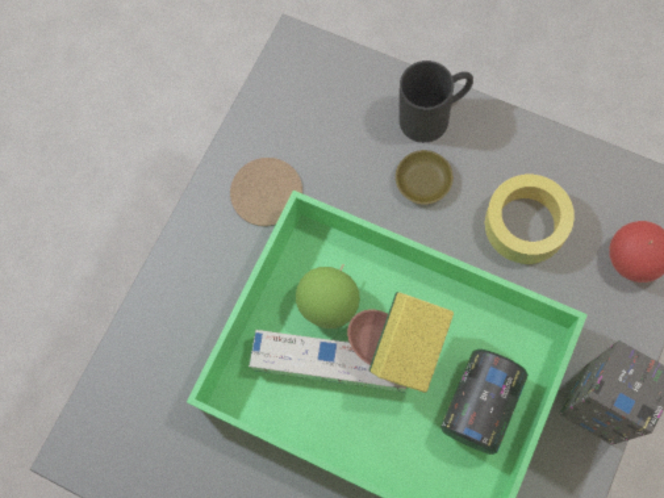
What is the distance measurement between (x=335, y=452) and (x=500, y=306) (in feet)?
0.933

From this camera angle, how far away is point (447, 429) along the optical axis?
1085mm

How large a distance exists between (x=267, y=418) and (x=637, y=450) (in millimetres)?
965

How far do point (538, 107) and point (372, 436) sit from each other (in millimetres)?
1123

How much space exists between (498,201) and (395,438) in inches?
13.10

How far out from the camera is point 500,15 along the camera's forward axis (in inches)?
82.56

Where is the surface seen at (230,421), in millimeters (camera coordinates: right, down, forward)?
(-122, 208, 1091)

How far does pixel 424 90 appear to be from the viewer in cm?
124.6

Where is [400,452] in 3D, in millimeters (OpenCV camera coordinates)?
(86, 256, 1138)

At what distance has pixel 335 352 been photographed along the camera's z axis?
114.1 cm

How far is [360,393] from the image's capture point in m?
1.162

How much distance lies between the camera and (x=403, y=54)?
2.085 metres

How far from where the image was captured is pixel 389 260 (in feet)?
3.963

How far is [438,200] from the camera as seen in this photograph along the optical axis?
1212 mm

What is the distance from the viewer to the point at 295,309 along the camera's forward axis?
47.16 inches

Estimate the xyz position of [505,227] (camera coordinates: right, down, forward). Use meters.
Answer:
(0.225, -0.027, 1.164)
